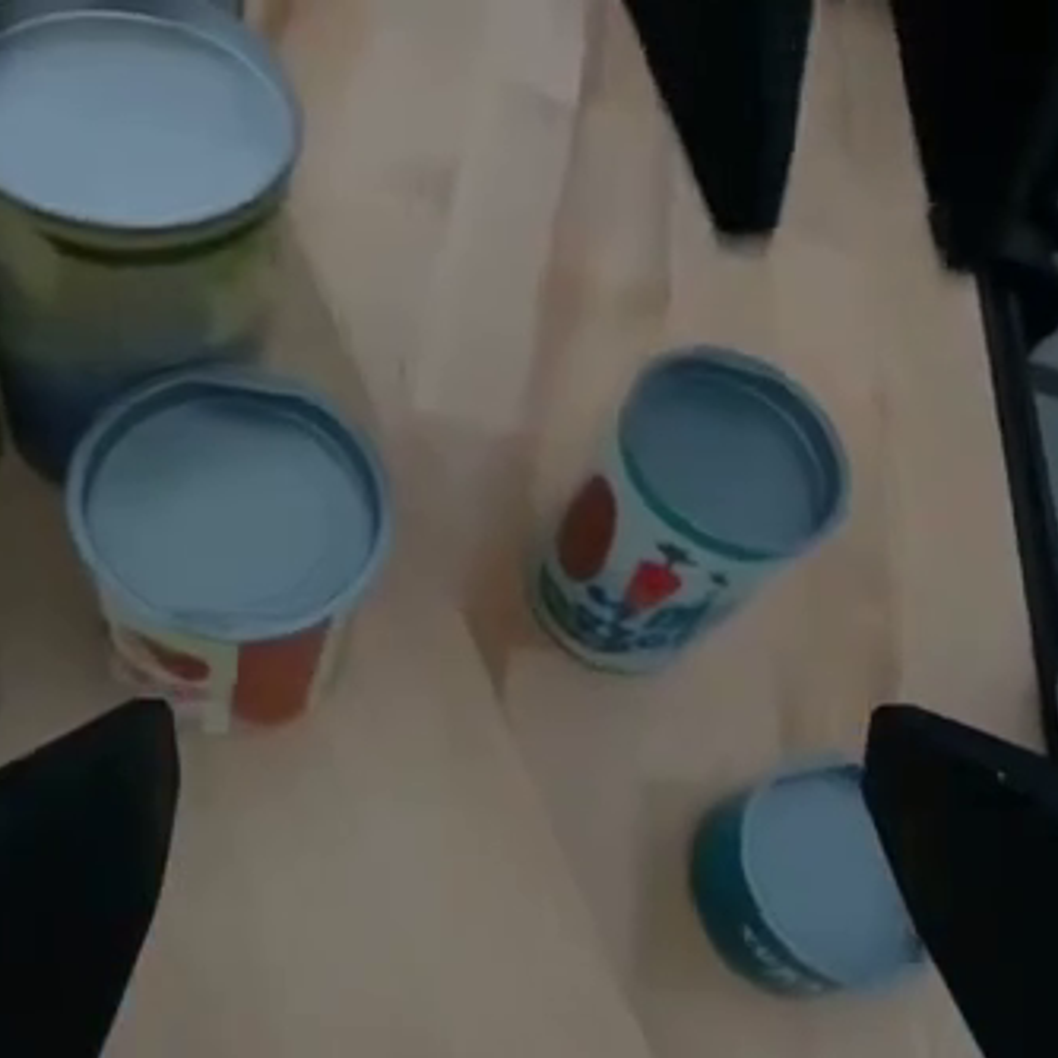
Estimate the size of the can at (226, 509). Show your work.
Physical size ≈ 7.0 cm
Edges: (137, 681), (290, 386)
Apparent size = √((290 - 137)² + (681 - 386)²) = 332 px
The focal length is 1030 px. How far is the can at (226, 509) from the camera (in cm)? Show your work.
Depth = focal length · physical size / apparent size = 1030 · 7.0 / 332 = 21.7 cm
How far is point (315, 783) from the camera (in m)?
0.237
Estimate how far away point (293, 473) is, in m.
0.215
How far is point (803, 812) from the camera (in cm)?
28.8
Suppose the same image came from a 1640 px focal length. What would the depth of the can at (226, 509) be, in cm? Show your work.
Depth = focal length · physical size / apparent size = 1640 · 7.0 / 332 = 34.6 cm
